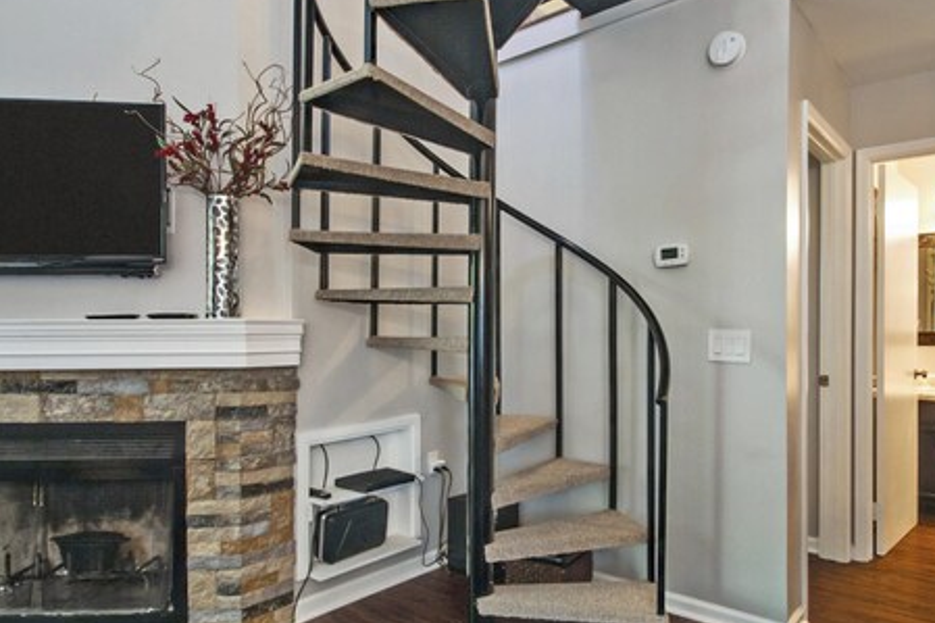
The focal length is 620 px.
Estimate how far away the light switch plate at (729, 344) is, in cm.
251.0
